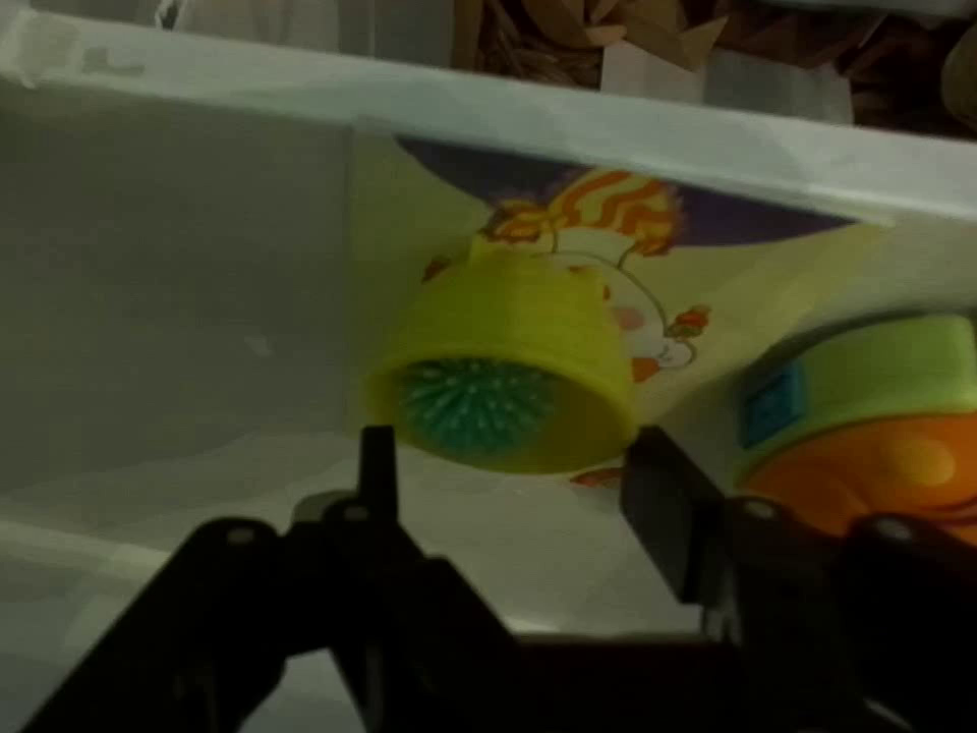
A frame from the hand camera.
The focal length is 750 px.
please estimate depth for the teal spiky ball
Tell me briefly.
The depth is 6.6 inches.
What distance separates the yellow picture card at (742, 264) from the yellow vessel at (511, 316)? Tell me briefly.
Best guess: 1.9 inches.
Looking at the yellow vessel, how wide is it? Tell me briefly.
It measures about 2.0 inches.
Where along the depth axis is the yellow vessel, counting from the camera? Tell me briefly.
I'd say 5.9 inches.
